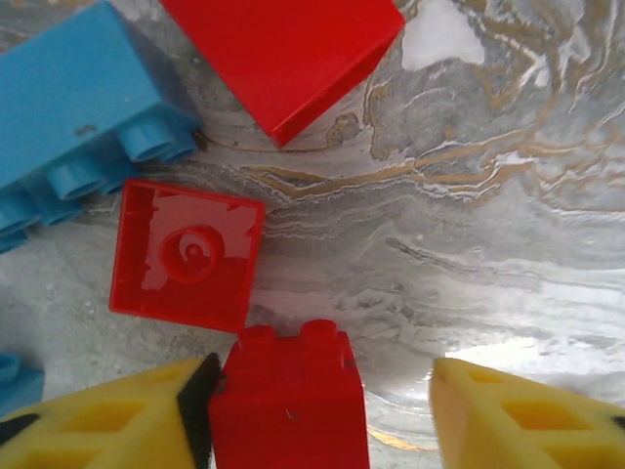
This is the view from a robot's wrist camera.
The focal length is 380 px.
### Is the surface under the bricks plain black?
No, it's grey with a marbled pattern.

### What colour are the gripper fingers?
Mostly yellow.

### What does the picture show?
Red and blue toy bricks lie on a marbled surface, with a gripper's fingers at the bottom edge.

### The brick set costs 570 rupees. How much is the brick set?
570 rupees.

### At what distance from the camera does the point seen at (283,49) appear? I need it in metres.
Approximately 0.066 m.

